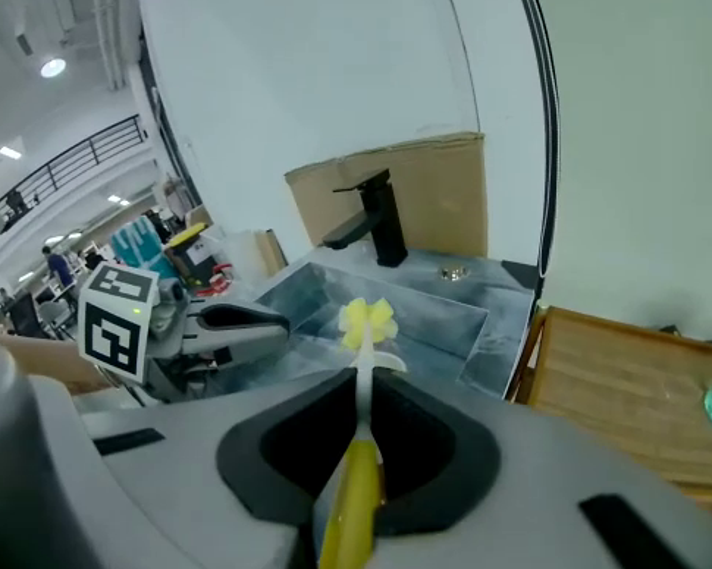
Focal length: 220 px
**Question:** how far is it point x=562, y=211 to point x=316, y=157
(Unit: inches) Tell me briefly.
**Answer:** My estimate is 23.2 inches.

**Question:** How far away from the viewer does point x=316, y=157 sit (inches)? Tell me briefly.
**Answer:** 21.5 inches from the camera.

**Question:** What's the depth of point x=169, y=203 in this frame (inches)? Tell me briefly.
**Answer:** Somewhere near 133.2 inches.

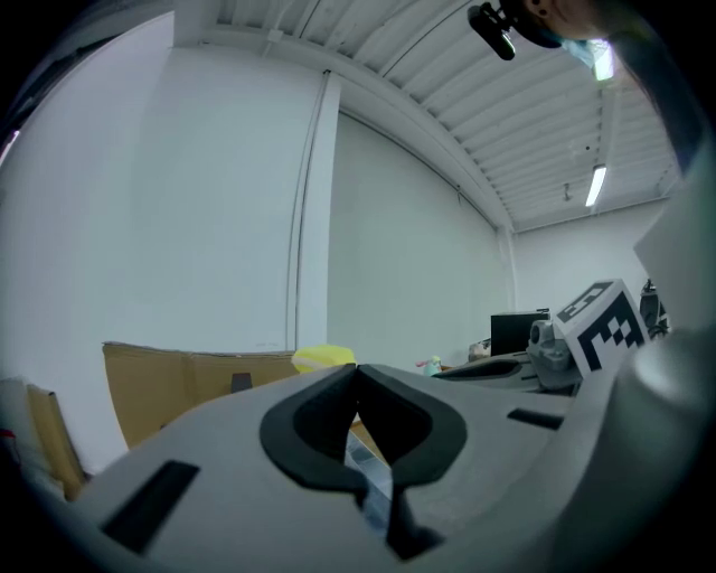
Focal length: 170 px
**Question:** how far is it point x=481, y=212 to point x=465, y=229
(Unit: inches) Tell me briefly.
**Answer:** My estimate is 54.8 inches.

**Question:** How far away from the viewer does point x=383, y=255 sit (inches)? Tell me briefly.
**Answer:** 40.2 inches from the camera.

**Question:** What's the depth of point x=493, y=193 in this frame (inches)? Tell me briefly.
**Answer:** Somewhere near 98.8 inches.

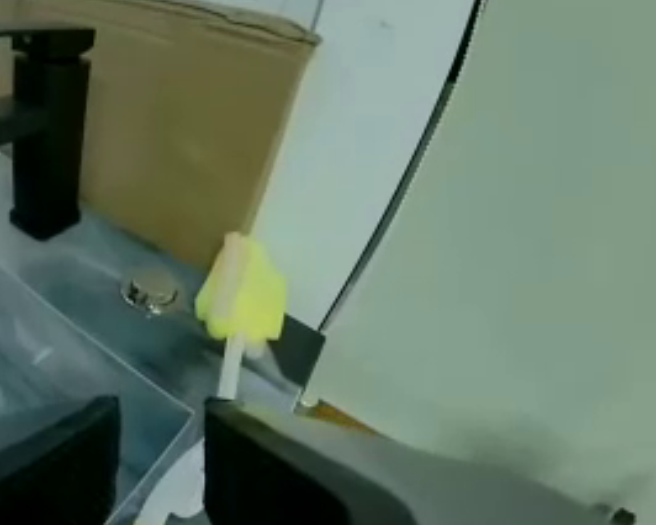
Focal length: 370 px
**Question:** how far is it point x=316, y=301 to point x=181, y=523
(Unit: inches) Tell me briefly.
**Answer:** My estimate is 8.4 inches.

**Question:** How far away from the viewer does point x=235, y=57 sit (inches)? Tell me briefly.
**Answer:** 9.7 inches from the camera.

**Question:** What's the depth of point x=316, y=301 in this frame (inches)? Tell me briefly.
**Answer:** Somewhere near 13.4 inches.

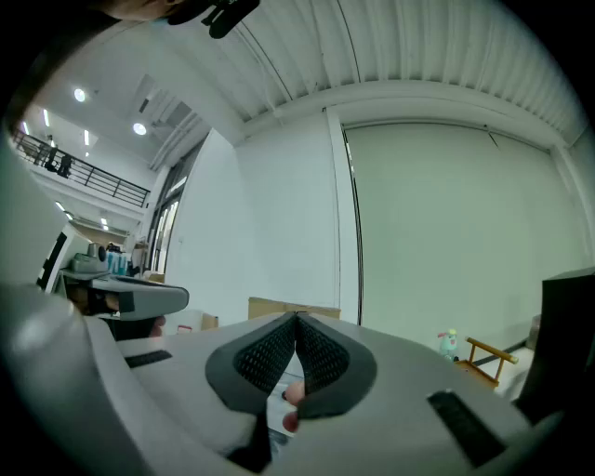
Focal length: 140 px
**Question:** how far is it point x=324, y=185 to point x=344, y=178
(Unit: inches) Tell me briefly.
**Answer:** My estimate is 5.6 inches.

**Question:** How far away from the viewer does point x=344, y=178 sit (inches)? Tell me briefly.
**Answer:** 33.4 inches from the camera.

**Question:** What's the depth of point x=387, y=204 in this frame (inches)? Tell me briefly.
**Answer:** Somewhere near 35.7 inches.

